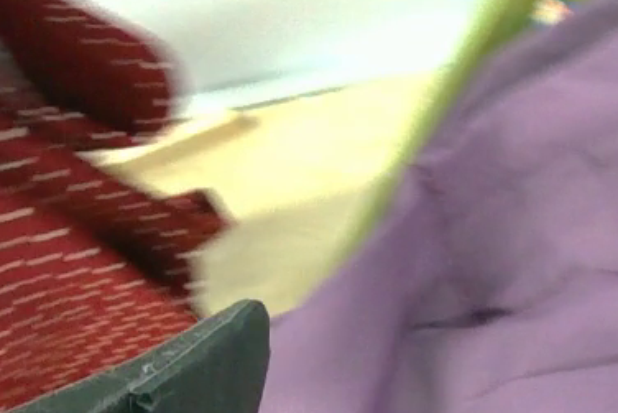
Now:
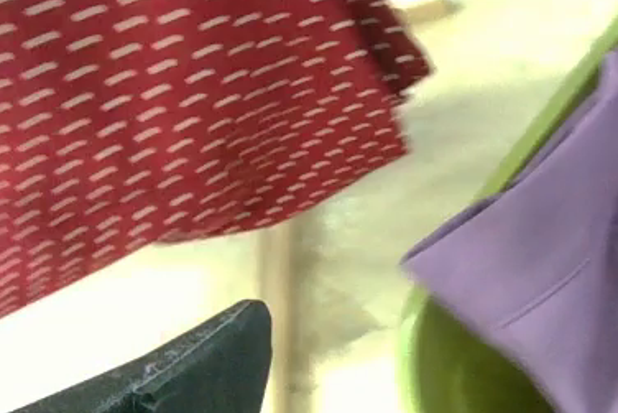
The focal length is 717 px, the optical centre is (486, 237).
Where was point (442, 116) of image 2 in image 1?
[255, 232]
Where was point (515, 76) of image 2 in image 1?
[321, 179]
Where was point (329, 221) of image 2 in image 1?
hidden
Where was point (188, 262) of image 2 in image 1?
out of view
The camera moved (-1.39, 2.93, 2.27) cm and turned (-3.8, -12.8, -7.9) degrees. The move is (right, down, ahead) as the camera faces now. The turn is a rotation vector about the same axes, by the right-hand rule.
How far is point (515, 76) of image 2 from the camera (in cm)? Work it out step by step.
Same point in image 1: (321, 179)
Lens distortion: small
With the camera's turn undone = (321, 179) rotated by (3.8, 12.8, 7.9) degrees = (495, 122)
Parallax in y = 122 − 76 = 46 px
Pixels from centre = 122 − 237 = -115 px
Depth = (focal length × move down − pixels from centre × move ahead) ÷ parallax = (717 × 2.93 − (-115) × 2.27) ÷ 46 = (2100.81 − (-261.05)) ÷ 46 = 2361.86 ÷ 46 = 51.3 cm
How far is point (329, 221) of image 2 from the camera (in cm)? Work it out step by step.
Same point in image 1: hidden, so can't triangulate
Depth by eye ≈ 52.2 cm
